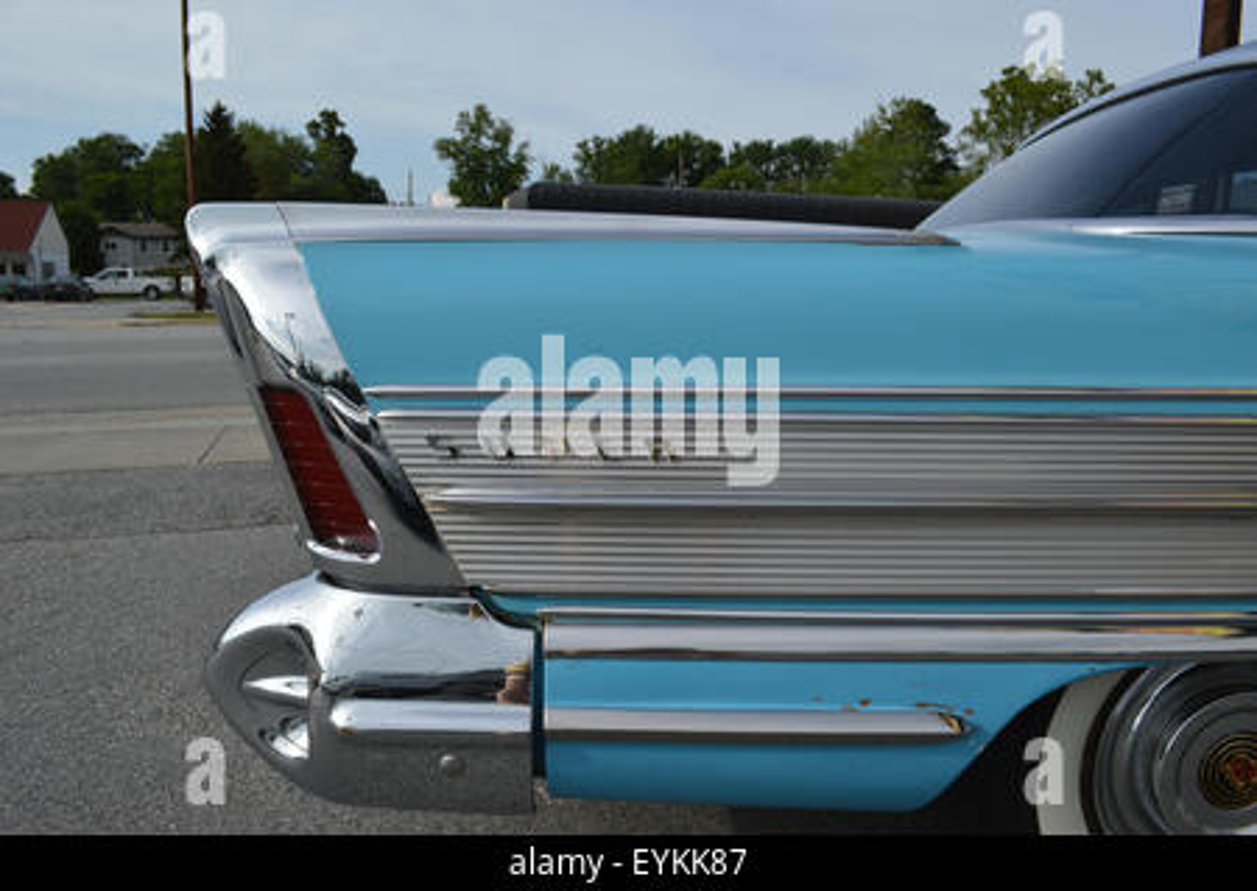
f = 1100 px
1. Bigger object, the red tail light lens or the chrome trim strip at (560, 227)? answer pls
the chrome trim strip
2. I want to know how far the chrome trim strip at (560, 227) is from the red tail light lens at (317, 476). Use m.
0.53 m
